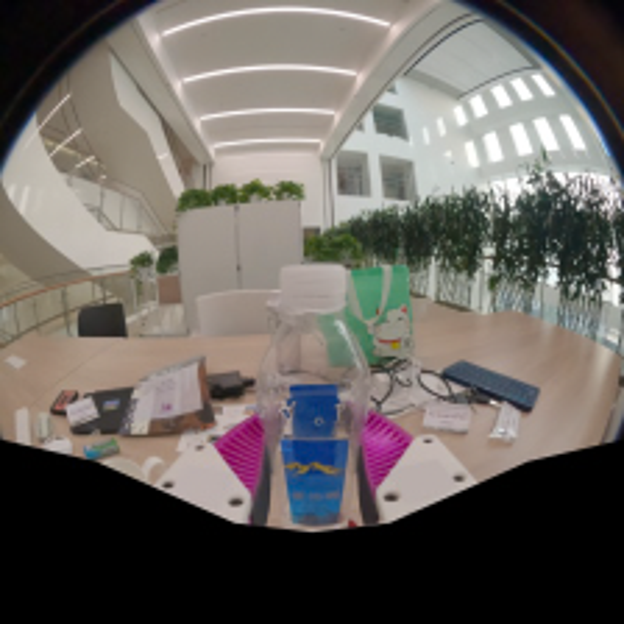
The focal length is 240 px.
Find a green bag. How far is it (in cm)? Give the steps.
Location: (377, 310)
Edges: (378, 268), (378, 360)
Size in pixels = 360 - 268 = 92 px
Actual size ≈ 23.9 cm
Distance from the camera = focal length × actual size / size in pixels = 240 × 23.9 / 92 = 62.3 cm
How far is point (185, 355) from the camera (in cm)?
72.0
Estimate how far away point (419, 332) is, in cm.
88.5
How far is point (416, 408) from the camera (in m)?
0.421
